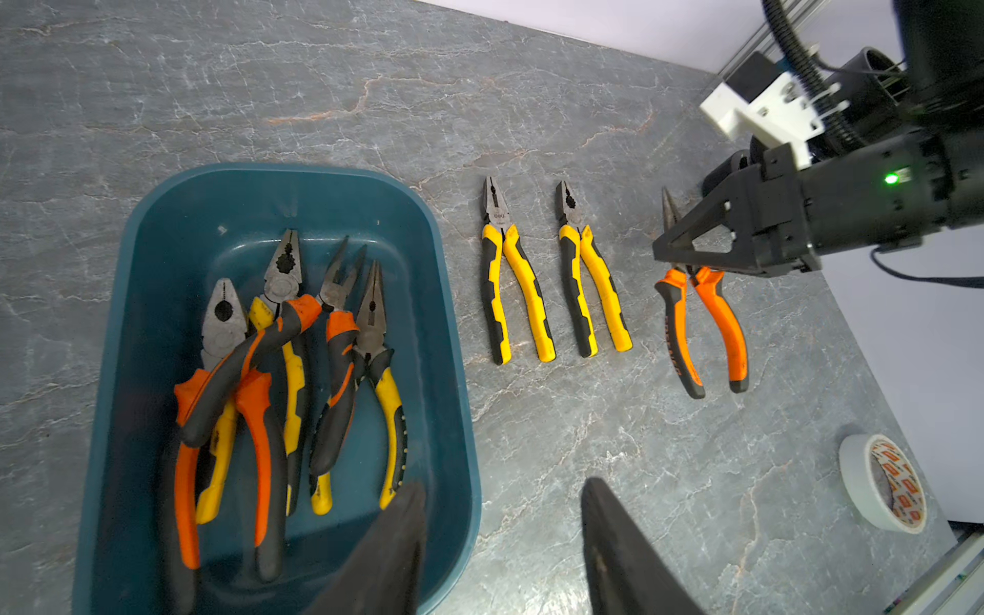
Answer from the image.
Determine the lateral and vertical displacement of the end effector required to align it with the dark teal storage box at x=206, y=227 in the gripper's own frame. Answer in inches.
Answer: 7.5 in to the left, then 1.1 in up
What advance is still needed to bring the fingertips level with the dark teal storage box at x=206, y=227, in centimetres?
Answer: 16.0 cm
